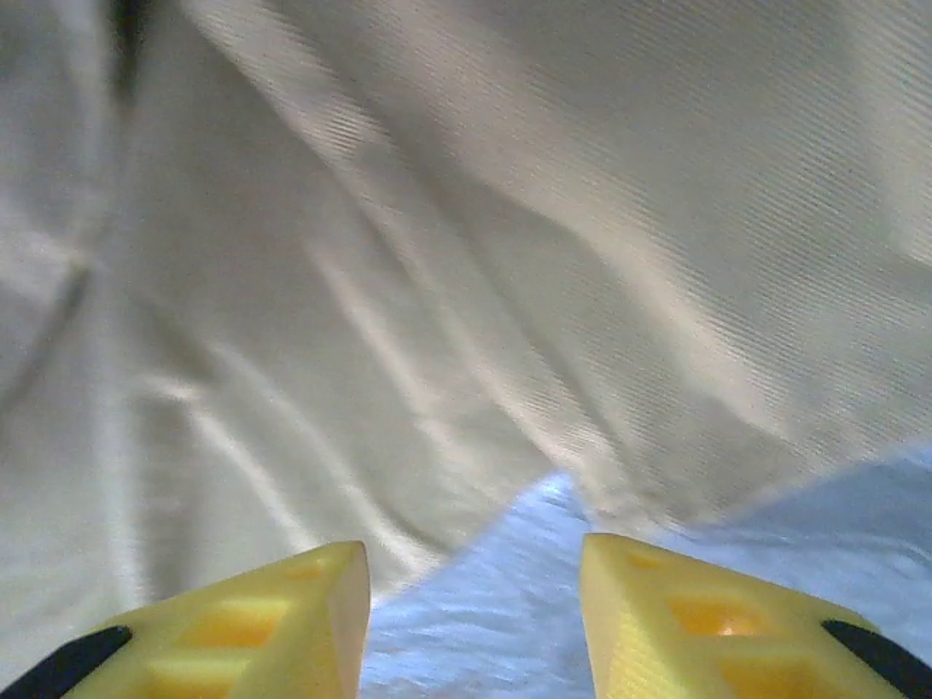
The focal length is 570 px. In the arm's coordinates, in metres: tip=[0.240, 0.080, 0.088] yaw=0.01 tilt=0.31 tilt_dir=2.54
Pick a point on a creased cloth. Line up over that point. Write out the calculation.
Creased cloth: pixel (431, 255)
Going straight down, the gripper lands at: (538, 407)
Error right in the picture ≈ -0.031 m
Error up in the picture ≈ 0.043 m
Picture right, in the arm's axes = (cos(yaw), sin(yaw)) = (cos(0.01), sin(0.01)) = (1.000, 0.010)
Picture up, in the arm's axes = (-sin(yaw), cos(yaw)) = (-0.010, 1.000)
Move = error right × picture right + error up × picture up = -0.031 × (1.000, 0.010) + 0.043 × (-0.010, 1.000) = (-0.031, 0.043) m
New position = tip + move = (0.240, 0.080) + (-0.031, 0.043) = (0.209, 0.123) m
Length of the move = √((-0.031)² + 0.043²) = 0.053 m
Lined up already (within 0.02 m)? 0.053 ≥ 0.02, so no
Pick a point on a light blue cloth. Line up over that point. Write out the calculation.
Light blue cloth: pixel (490, 626)
Going straight down, the gripper lands at: (538, 407)
Error right in the picture ≈ -0.016 m
Error up in the picture ≈ -0.081 m
Picture right, in the arm's axes = (cos(yaw), sin(yaw)) = (cos(0.01), sin(0.01)) = (1.000, 0.010)
Picture up, in the arm's axes = (-sin(yaw), cos(yaw)) = (-0.010, 1.000)
Move = error right × picture right + error up × picture up = -0.016 × (1.000, 0.010) + (-0.081) × (-0.010, 1.000) = (-0.015, -0.081) m
New position = tip + move = (0.240, 0.080) + (-0.015, -0.081) = (0.225, -0.001) m
Length of the move = √((-0.015)² + (-0.081)²) = 0.082 m
Lined up already (within 0.02 m)? 0.082 ≥ 0.02, so no
